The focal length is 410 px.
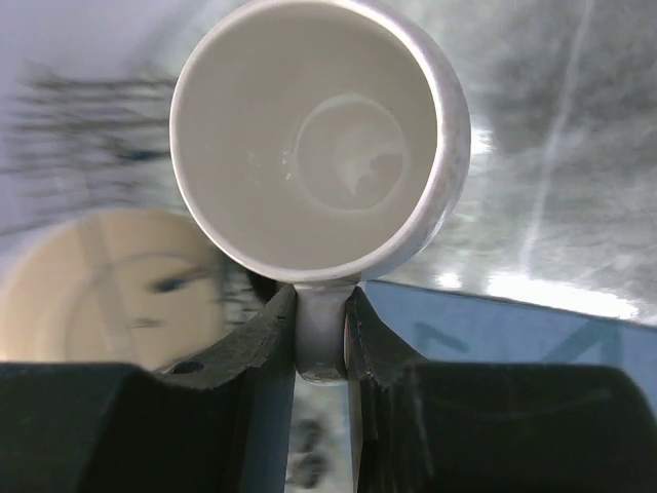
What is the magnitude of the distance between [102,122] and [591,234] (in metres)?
0.793

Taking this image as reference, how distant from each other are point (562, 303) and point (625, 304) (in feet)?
0.091

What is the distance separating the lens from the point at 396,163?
0.483 ft

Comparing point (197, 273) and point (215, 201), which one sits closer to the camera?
point (215, 201)

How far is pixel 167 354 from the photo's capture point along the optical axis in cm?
36.5

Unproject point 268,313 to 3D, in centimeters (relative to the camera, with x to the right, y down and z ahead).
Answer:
(-1.8, 1.9, 10.9)

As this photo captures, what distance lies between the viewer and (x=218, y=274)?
1.175ft

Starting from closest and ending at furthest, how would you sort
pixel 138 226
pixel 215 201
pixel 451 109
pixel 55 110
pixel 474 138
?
pixel 451 109
pixel 215 201
pixel 474 138
pixel 138 226
pixel 55 110

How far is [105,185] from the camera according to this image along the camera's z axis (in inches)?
29.03

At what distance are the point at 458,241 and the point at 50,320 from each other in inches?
11.58

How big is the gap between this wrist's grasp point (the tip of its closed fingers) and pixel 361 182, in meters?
0.045

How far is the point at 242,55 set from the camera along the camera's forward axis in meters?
0.122

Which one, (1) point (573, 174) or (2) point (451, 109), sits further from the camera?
(1) point (573, 174)

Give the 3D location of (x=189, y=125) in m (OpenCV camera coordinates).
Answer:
(-0.045, -0.036, 0.122)

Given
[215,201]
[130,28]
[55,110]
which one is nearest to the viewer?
[215,201]

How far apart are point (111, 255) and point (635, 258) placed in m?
0.343

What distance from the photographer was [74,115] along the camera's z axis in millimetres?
693

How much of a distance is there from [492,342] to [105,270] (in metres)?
0.290

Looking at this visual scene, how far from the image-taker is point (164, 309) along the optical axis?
354mm

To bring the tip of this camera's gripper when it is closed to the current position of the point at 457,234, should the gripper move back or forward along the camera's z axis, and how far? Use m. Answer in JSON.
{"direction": "forward", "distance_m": 0.092}

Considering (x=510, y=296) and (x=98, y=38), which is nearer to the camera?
(x=510, y=296)

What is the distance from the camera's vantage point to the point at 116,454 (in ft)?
0.104

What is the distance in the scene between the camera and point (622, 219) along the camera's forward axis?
0.572 feet

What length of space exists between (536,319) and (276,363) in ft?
0.594

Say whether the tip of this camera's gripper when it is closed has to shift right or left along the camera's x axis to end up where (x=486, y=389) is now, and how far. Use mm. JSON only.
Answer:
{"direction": "right", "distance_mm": 18}

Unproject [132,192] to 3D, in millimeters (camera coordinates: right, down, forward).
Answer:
(-380, -97, 750)

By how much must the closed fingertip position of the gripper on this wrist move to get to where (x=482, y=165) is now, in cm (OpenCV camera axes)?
(8.5, -6.1, 6.8)
